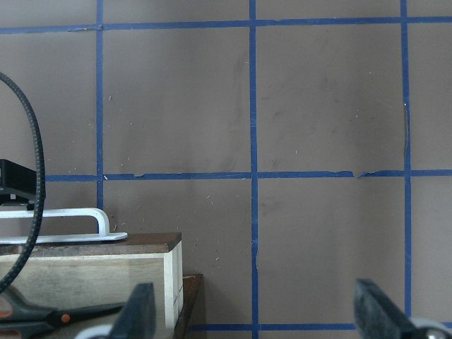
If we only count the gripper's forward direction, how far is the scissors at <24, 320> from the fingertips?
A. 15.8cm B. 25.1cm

A.

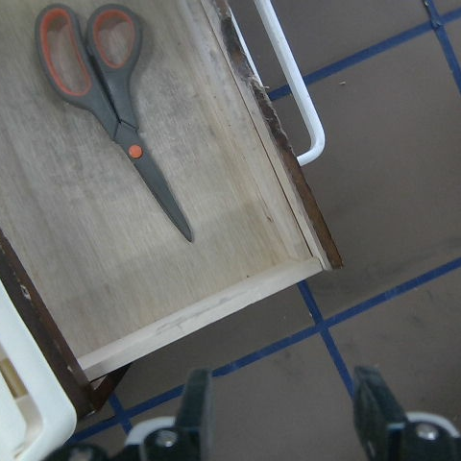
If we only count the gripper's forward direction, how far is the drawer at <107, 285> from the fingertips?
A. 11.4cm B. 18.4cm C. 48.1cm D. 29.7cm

B.

